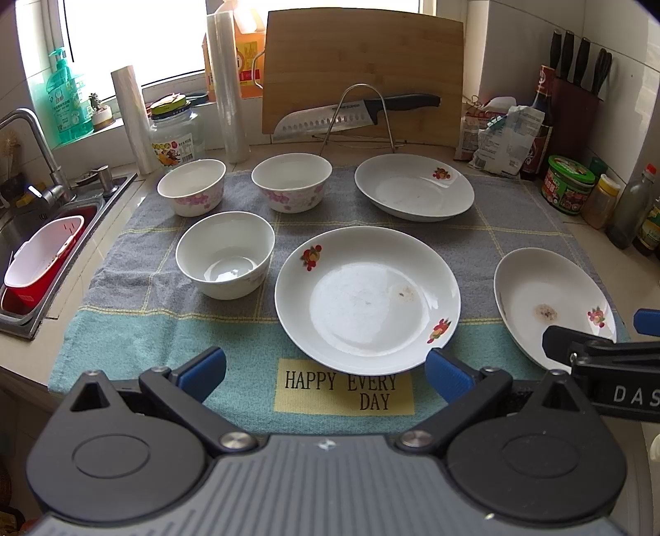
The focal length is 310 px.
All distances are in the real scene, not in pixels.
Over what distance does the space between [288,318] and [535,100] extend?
579mm

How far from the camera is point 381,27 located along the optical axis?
15.63 inches

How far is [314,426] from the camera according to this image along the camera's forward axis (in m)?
0.23

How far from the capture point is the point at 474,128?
0.50m

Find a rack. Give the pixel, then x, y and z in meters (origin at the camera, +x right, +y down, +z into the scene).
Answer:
(332, 122), at (0.011, -0.259, 0.478)

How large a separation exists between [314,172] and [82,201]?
0.54 m

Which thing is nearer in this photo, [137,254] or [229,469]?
[229,469]

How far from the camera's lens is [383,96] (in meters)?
0.45

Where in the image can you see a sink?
(15, 229)

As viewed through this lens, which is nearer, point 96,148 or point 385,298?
point 385,298

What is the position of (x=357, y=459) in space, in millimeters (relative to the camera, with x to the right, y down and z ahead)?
(6, 37, 54)

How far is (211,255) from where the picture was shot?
0.34m

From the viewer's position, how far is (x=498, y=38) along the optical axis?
15.62 inches

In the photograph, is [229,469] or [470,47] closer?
[229,469]

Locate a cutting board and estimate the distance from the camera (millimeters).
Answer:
(363, 74), 441 millimeters

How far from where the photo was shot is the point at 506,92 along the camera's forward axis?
0.48 metres

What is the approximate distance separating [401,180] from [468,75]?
351 mm

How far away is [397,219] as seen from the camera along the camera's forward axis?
41.4 cm

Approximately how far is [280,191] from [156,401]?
329 millimetres

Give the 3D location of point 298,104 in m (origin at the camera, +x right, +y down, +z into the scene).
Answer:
(-0.048, -0.298, 0.478)

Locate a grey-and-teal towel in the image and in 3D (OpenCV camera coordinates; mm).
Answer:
(123, 325), at (-237, 59, 303)
